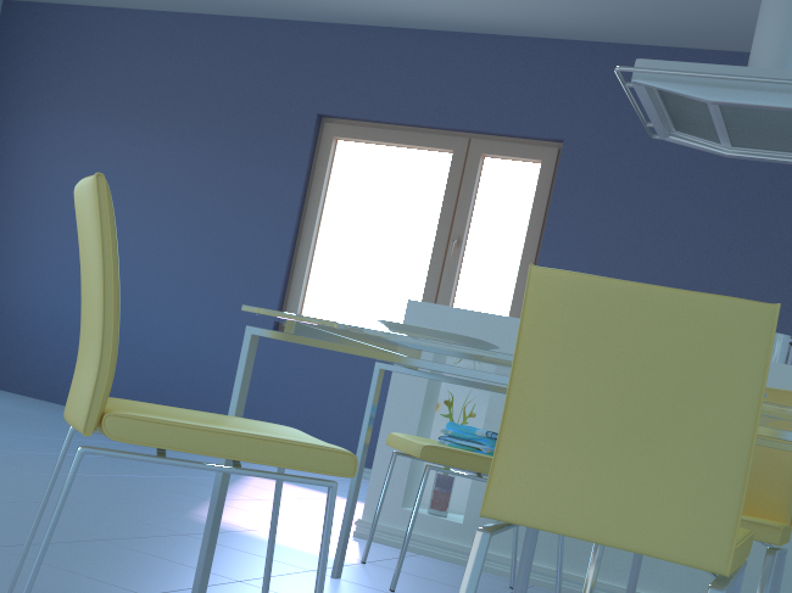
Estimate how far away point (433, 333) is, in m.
2.056
